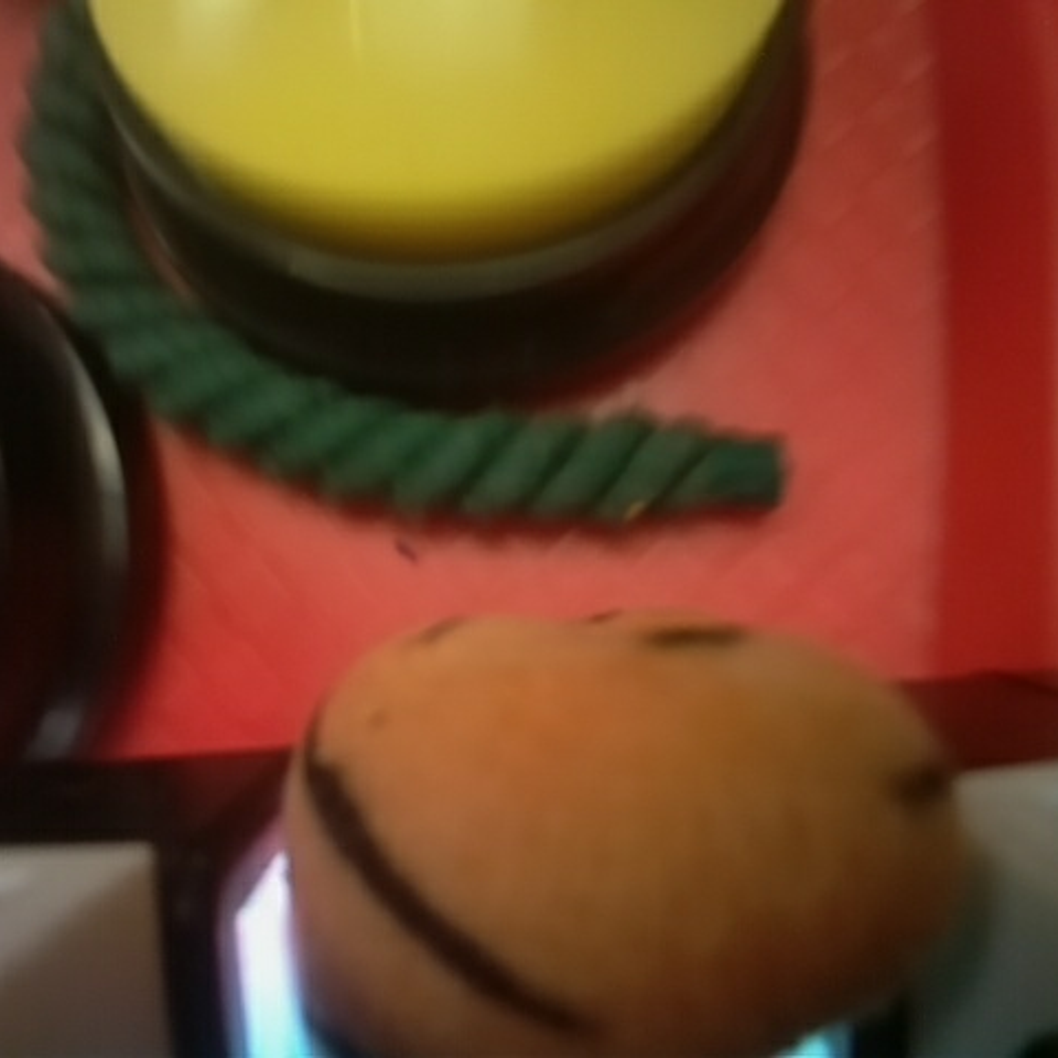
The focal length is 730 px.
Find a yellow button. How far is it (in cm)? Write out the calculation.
Location: (386, 126)
Edges: (159, 128), (710, 128)
Size in pixels = 710 - 159 = 551 px
True size ≈ 4.9 cm
Distance = focal length * true size / size in pixels = 730 * 4.9 / 551 = 6.5 cm
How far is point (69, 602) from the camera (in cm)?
7.4
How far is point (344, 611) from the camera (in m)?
0.089
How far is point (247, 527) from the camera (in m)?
0.090
